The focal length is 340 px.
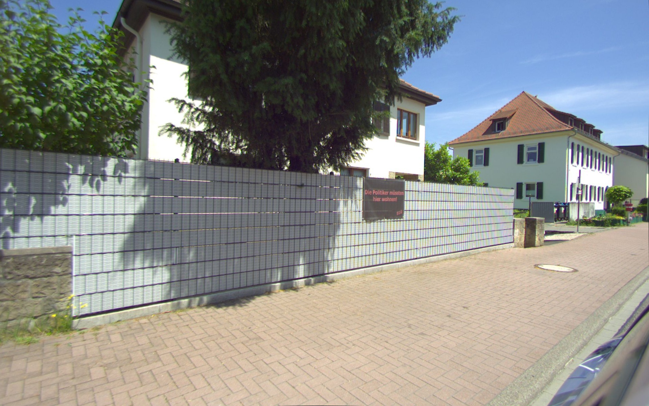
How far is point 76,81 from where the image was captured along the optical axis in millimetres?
3169

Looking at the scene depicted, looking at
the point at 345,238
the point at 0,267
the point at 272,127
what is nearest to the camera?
the point at 0,267

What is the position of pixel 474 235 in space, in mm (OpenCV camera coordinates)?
(4045, 925, 8812)

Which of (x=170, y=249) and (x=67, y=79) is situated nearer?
(x=67, y=79)

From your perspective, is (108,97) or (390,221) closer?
(108,97)

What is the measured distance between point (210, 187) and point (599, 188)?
45.0 metres

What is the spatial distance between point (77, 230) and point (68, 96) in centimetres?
128

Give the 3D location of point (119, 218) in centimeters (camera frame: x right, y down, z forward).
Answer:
(-222, 20, 371)

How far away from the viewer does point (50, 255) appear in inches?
130

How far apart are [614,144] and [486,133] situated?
22.4 meters

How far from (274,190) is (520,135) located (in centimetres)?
3453

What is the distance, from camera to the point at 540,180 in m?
31.5

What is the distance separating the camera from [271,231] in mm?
4941

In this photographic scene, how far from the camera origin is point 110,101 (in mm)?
3509

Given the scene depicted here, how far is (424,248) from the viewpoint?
24.3ft

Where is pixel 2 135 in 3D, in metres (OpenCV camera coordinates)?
(-3.04, -0.58, 3.21)

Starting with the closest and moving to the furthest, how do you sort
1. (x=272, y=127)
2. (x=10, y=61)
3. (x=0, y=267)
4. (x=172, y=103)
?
(x=10, y=61)
(x=0, y=267)
(x=172, y=103)
(x=272, y=127)

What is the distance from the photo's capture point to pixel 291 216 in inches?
203

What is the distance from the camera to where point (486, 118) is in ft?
123

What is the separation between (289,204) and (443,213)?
433cm

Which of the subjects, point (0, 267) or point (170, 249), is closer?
point (0, 267)

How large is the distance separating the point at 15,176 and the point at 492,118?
3943 centimetres

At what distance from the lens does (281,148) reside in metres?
5.08
